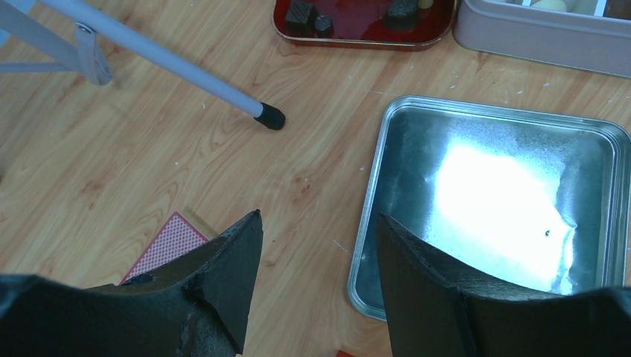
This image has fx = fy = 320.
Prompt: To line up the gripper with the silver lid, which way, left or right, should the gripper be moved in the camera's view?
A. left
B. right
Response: B

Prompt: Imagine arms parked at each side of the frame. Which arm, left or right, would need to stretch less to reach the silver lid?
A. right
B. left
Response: A

